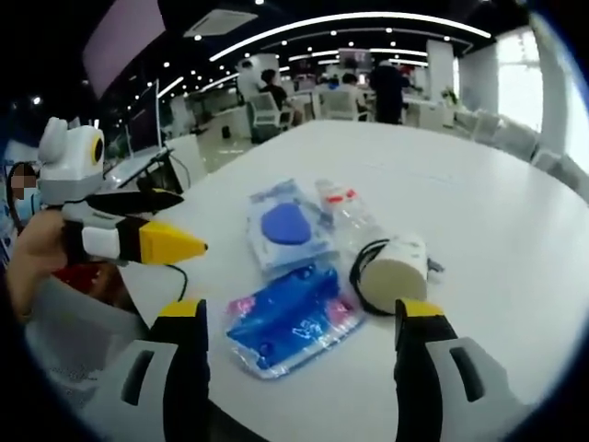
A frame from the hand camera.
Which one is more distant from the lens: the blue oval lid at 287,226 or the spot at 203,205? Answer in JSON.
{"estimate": "spot at 203,205"}
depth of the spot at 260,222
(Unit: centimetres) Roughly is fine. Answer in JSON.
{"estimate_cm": 34}
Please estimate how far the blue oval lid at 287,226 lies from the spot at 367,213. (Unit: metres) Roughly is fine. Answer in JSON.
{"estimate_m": 0.13}
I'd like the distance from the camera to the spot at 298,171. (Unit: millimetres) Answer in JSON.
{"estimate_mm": 506}
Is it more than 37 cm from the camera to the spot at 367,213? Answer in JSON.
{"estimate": false}
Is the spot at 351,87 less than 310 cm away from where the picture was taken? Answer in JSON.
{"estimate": true}
